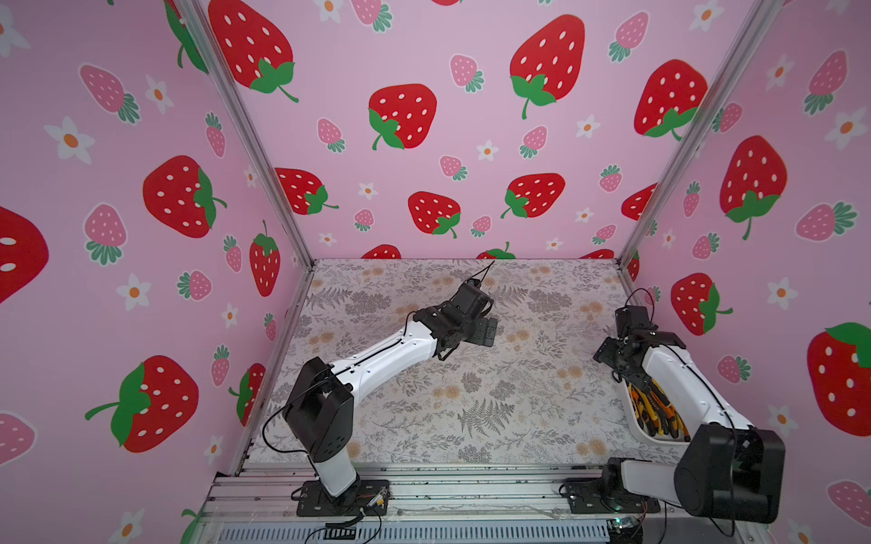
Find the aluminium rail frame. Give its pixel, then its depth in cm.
(430, 504), 74.9 cm
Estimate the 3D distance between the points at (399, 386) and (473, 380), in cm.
20.8
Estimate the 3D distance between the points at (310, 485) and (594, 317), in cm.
92.6
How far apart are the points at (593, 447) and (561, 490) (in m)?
0.150
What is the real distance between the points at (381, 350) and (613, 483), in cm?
55.1
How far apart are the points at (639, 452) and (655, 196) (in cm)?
75.7
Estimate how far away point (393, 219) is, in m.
1.137
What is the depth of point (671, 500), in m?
0.508
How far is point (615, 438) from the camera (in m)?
0.841
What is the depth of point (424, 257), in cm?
123.9
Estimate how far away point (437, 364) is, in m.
0.972
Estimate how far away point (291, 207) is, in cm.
108.4
